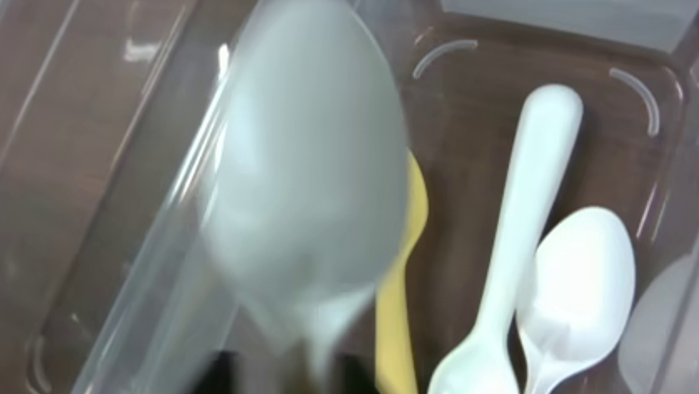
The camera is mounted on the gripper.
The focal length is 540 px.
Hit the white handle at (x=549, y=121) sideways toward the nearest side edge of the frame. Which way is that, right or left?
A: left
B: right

B

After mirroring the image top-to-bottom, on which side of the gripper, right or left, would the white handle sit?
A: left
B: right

B

